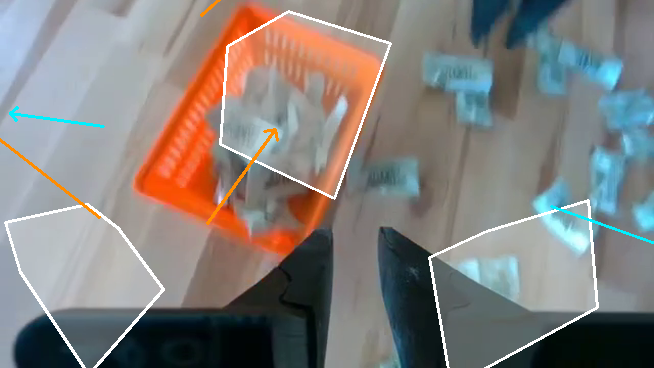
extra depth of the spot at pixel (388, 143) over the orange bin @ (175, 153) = 6 centimeters.
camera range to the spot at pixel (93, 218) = 25 centimeters.
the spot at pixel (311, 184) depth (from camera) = 26 centimeters.
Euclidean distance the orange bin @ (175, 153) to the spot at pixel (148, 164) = 2 centimeters.
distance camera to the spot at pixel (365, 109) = 23 centimeters.
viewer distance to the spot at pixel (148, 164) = 20 centimeters.
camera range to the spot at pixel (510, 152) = 30 centimeters.
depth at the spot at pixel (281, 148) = 24 centimeters.
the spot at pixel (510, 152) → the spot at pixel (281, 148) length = 21 centimeters.
